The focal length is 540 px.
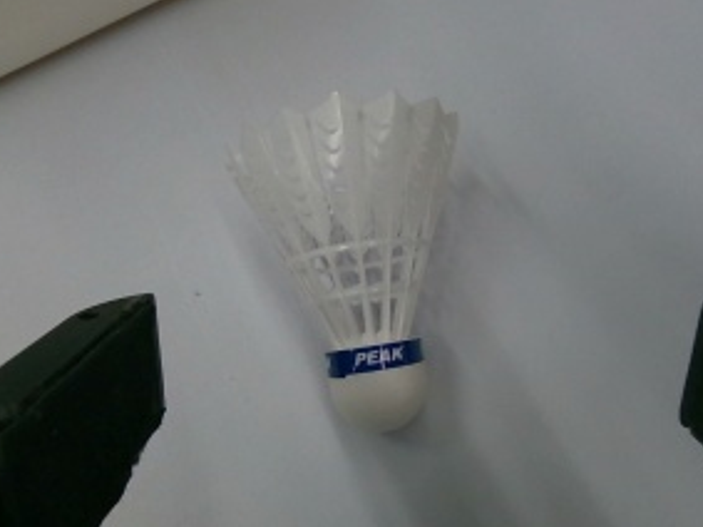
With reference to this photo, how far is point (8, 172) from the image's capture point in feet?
0.679

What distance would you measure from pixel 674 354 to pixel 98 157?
20.2 centimetres

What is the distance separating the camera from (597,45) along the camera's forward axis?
18.9cm

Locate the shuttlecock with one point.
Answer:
(373, 284)

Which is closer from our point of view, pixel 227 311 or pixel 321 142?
pixel 321 142

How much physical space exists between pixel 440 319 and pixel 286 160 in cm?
6.4

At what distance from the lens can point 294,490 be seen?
5.79 inches

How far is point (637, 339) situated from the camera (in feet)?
0.487

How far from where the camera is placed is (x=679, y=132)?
171 millimetres

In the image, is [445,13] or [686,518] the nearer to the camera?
[686,518]

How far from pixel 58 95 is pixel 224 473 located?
0.164 meters

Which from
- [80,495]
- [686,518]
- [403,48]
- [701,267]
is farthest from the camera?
[403,48]

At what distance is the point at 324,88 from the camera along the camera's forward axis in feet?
0.654

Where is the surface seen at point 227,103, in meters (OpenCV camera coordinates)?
(-0.046, -0.060, 0.204)

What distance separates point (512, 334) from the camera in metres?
0.155

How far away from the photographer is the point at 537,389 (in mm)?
148

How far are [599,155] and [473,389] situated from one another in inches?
3.42

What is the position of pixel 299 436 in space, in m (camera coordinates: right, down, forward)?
(-0.015, 0.049, 0.153)
